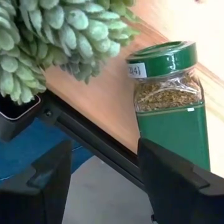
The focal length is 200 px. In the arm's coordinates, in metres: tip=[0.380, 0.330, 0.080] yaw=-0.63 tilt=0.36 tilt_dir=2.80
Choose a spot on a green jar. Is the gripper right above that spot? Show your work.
Green jar: at (172, 106)
Spot straight below the gripper: (131, 96)
Offset right in the image ≈ 0.032 m
Offset up in the image ≈ 0.014 m (measured parallel to the ground, though from here the point appears below the landing spot)
Image right, in the arm's axes = (cos(yaw), sin(yaw)) = (cos(-0.63), sin(-0.63)) = (0.808, -0.589)
Image up, in the arm's axes = (-sin(yaw), cos(yaw)) = (0.589, 0.808)
Move = offset right × image right + offset up × image up = 0.032 × (0.808, -0.589) + 0.014 × (0.589, 0.808) = (0.034, -0.008) m
Goal = tip + move = (0.380, 0.330) + (0.034, -0.008) = (0.414, 0.322) m
Distance to move = √(0.034² + (-0.008)²) = 0.035 m
Lined up (within 0.02 m)? 0.035 ≥ 0.02, so no
